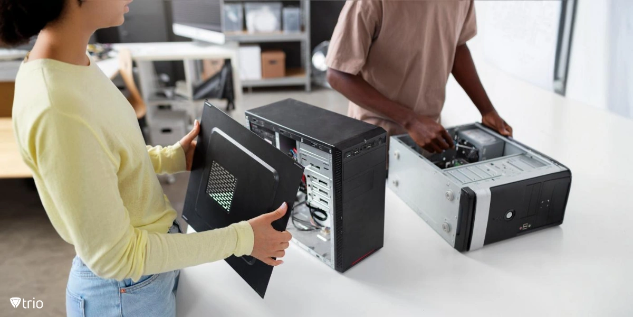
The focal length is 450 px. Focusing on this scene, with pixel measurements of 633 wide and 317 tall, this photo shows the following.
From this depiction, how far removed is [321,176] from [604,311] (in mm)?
623

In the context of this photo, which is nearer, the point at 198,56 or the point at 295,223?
the point at 295,223

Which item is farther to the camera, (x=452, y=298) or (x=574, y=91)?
(x=574, y=91)

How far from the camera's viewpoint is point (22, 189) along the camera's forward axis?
294cm

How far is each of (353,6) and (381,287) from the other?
2.57 feet

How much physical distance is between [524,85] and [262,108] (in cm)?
131

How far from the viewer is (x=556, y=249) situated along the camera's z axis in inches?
42.0

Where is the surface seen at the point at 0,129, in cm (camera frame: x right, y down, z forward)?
(-170, -15, 242)

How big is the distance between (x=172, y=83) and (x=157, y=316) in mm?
4231

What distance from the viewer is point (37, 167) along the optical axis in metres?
0.60

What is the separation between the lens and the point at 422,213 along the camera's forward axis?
118 centimetres

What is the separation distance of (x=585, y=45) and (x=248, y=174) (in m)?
1.26

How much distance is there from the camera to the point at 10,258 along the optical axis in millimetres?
2248

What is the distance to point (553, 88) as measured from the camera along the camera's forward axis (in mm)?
1699

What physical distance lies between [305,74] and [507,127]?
11.3ft

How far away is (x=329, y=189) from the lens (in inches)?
35.7

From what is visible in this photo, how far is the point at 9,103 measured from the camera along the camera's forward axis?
2566 millimetres

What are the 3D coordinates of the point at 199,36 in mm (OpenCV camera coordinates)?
(-921, -958, 3541)

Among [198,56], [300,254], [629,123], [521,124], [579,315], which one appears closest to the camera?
[579,315]

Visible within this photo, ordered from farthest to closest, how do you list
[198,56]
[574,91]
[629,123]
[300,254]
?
[198,56], [574,91], [629,123], [300,254]

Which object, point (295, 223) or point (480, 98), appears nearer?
point (295, 223)

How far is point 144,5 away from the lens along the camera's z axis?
4.43 meters

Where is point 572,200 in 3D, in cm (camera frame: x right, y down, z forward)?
(73, 12, 128)
